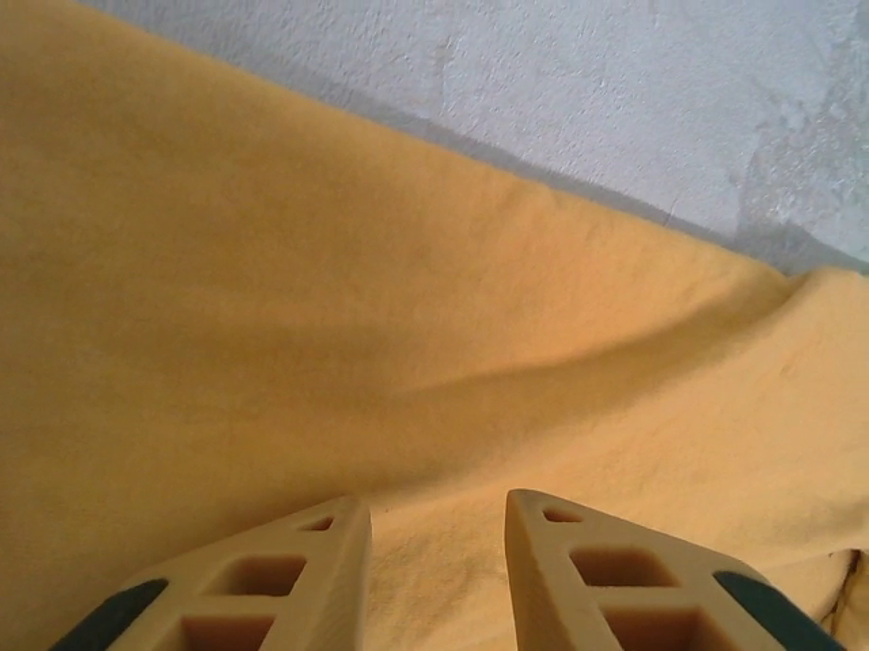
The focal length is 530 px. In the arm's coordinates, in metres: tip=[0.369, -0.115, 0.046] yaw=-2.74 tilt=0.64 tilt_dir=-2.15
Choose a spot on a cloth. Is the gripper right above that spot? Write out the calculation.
Cloth: at (279, 305)
Where the gripper would land: (384, 477)
Gap right in the picture ≈ -0.019 m
Gap up in the picture ≈ 0.036 m
Picture right, in the arm's axes = (cos(yaw), sin(yaw)) = (cos(-2.74), sin(-2.74)) = (-0.920, -0.391)
Picture up, in the arm's axes = (-sin(yaw), cos(yaw)) = (0.391, -0.920)
Move = gap right × picture right + gap up × picture up = -0.019 × (-0.920, -0.391) + 0.036 × (0.391, -0.920) = (0.032, -0.026) m
New position = tip + move = (0.369, -0.115) + (0.032, -0.026) = (0.401, -0.141) m
Distance to move = √(0.032² + (-0.026)²) = 0.041 m
Lined up (within 0.02 m)? 0.041 ≥ 0.02, so no
